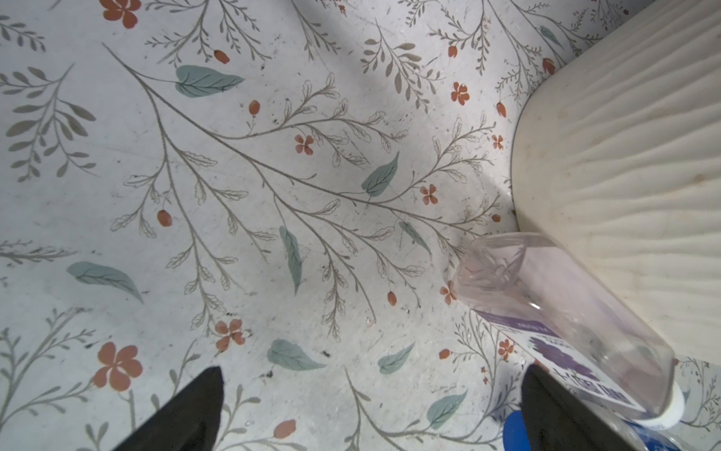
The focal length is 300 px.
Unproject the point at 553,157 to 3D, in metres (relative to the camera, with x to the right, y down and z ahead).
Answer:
(0.126, -0.041, 0.191)

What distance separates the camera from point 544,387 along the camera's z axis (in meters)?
0.082

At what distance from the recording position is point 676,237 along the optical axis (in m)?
0.135

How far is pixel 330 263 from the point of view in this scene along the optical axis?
177 mm

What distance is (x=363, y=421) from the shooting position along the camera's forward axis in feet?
0.574

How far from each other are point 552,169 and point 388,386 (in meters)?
0.164

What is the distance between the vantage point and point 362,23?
0.199 m

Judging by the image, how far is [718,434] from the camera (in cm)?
28.0

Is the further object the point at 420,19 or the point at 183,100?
the point at 420,19

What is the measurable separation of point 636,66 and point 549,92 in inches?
2.60

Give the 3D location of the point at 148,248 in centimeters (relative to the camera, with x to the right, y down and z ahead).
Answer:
(-10.2, 1.0, 14.9)

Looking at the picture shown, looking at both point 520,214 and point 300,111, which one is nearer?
point 300,111

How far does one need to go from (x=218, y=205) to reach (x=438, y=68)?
0.173 meters

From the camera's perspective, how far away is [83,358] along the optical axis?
138 mm

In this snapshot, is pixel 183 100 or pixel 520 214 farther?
pixel 520 214

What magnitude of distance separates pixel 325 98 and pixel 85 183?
126 mm

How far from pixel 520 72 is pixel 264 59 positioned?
0.204 m

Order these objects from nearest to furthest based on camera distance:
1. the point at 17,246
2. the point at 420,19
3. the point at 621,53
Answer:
the point at 17,246
the point at 621,53
the point at 420,19

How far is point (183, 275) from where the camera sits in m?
0.153

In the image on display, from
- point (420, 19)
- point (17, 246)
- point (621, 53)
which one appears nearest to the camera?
point (17, 246)

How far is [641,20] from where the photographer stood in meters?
0.166

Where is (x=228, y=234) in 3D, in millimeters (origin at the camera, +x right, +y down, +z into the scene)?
(-69, 4, 161)

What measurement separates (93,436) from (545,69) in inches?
14.47
